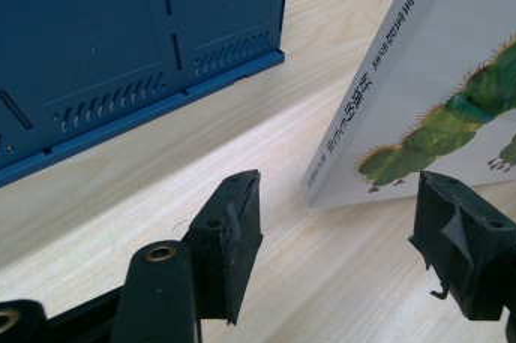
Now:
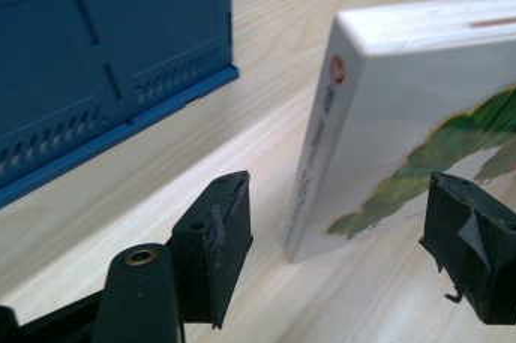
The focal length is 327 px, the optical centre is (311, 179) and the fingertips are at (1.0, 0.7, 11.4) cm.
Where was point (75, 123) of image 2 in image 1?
[141, 86]
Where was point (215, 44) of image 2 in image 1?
[267, 27]
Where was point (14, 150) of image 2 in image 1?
[89, 104]
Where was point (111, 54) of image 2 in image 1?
[179, 26]
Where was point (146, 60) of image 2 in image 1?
[207, 35]
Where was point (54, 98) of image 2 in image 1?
[129, 60]
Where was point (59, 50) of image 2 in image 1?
[139, 16]
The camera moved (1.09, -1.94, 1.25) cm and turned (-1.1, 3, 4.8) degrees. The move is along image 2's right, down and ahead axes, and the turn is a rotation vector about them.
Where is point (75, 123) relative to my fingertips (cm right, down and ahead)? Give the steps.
In image 1: (141, 86)
Lens distortion: small
Corrected for the turn = (141, 86) rotated by (1.1, -3, -4.8) degrees = (110, 92)
Parallax in x = 110 − 75 = 35 px
Pixels from centre = 110 − 311 = -201 px
Depth = (focal length × move right − pixels from centre × move ahead) ÷ parallax = (327 × 1.09 − (-201) × 1.25) ÷ 35 = (356.43 − (-251.25)) ÷ 35 = 607.68 ÷ 35 = 17.4 cm
Right of the camera = (x − centre x) × depth ÷ focal length = (75 − 311) × 17.4 ÷ 327 = -12.6 cm
Down from the camera = (y − centre y) × depth ÷ focal length = (123 − 179) × 17.4 ÷ 327 = -3.0 cm
Offset = (right, down, depth) − fingertips = (-12.6, -3.0, 17.4) − (1.0, 0.7, 11.4) = (-13.6, -3.7, 6.0) cm
Would the fingertips close on that exact spot? no
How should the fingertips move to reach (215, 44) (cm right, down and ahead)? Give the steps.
In image 1: (267, 27)
Lens distortion: small
Corrected for the turn = (267, 27) rotated by (1.1, -3, -4.8) degrees = (236, 23)
Parallax in x = 236 − 215 = 21 px
Pixels from centre = 236 − 311 = -75 px
Depth = (focal length × move right − pixels from centre × move ahead) ÷ parallax = (327 × 1.09 − (-75) × 1.25) ÷ 21 = (356.43 − (-93.75)) ÷ 21 = 450.18 ÷ 21 = 21.4 cm
Right of the camera ≈ -6.3 cm
Down from the camera ≈ -9.0 cm
Offset = (right, down, depth) − fingertips = (-6.3, -9.0, 21.4) − (1.0, 0.7, 11.4) = (-7.3, -9.7, 10.0) cm
Would the fingertips close on that exact spot? no
